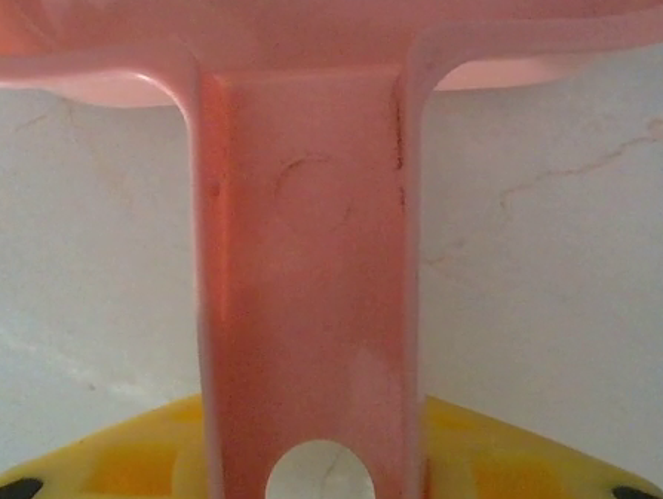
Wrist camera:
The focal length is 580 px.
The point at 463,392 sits 11 cm from the camera.
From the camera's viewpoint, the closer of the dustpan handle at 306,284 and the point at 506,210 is the dustpan handle at 306,284.
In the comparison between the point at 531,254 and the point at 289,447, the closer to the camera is the point at 289,447.
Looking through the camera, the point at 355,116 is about 7 cm away.
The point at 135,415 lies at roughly 11 cm from the camera.
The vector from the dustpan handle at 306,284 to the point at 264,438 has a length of 2 cm.
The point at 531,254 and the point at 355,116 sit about 5 cm from each other.
